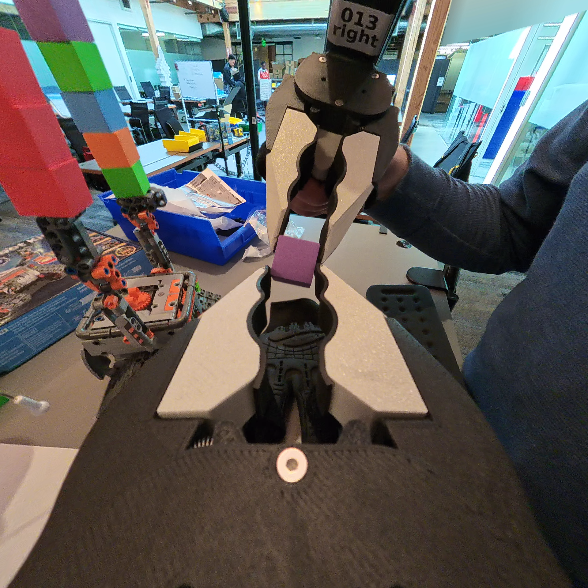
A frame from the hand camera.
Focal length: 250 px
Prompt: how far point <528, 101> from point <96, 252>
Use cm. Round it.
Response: around 459 cm

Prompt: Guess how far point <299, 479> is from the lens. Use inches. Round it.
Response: around 2 in

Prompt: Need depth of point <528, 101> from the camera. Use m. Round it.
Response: around 2.92 m

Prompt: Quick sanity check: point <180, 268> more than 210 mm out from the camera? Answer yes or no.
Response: yes

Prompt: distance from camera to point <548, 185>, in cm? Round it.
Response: around 27 cm

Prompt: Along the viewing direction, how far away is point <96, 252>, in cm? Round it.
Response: around 17 cm

